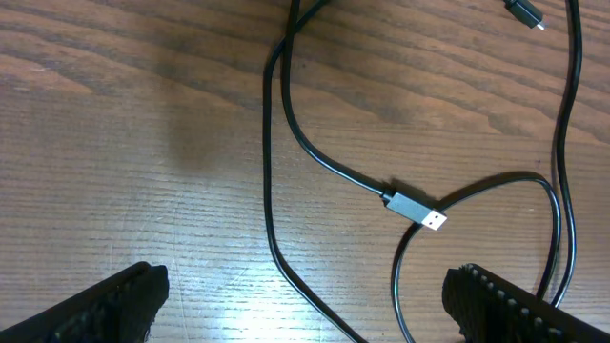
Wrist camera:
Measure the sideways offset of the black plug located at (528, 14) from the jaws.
That's 14.1 centimetres to the right.
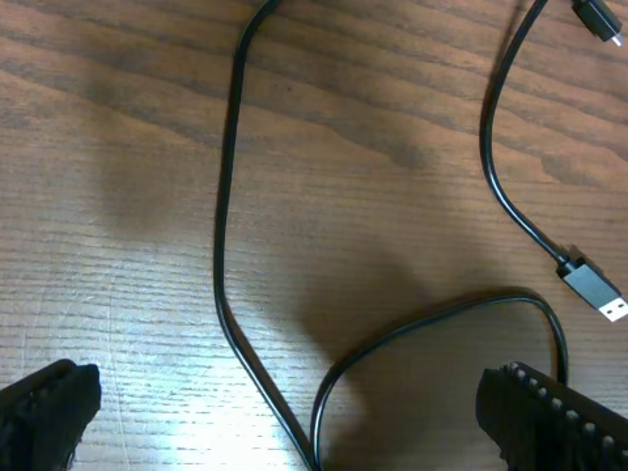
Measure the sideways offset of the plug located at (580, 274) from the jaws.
That's 14.8 centimetres to the right.
